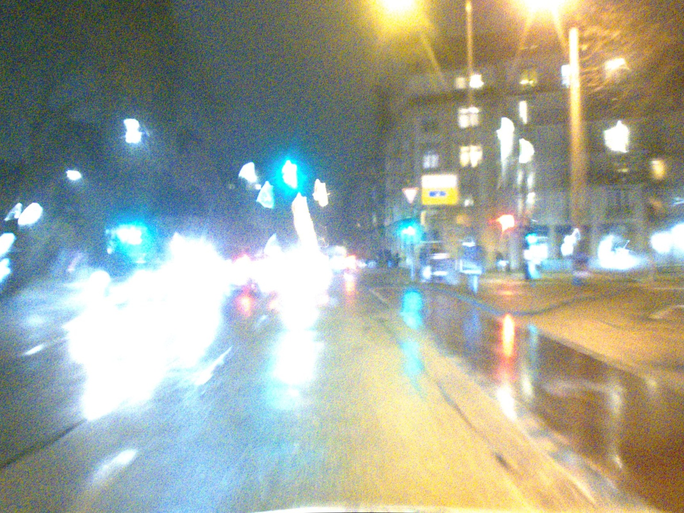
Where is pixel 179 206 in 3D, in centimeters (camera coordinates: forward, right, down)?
(3907, -912, -266)

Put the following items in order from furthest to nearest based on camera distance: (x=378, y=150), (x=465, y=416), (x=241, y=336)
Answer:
(x=378, y=150)
(x=241, y=336)
(x=465, y=416)

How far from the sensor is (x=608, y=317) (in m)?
15.2

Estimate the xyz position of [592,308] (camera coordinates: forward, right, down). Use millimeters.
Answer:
(17330, 6335, 1265)

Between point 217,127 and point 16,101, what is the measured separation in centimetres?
963

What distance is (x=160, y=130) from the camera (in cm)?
4083

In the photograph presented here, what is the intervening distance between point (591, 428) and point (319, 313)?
11.8m

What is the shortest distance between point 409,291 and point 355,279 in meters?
9.86

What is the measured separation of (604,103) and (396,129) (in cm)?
3469

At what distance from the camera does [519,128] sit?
63.5m

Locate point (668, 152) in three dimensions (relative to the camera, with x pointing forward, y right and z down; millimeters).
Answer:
(62721, 30058, -9091)

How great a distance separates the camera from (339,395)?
7255 millimetres

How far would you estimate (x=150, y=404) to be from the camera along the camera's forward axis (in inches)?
271

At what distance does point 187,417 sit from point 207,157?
1279 inches

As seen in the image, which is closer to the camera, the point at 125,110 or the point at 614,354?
the point at 614,354

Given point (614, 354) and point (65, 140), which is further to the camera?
point (65, 140)

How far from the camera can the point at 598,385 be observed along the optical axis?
7707 mm

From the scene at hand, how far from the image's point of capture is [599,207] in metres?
61.9

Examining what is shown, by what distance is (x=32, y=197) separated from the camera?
113 feet

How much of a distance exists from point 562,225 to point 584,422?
195 ft

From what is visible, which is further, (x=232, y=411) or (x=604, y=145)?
(x=604, y=145)

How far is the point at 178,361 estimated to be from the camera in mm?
9740

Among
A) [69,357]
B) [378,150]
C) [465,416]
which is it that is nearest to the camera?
[465,416]
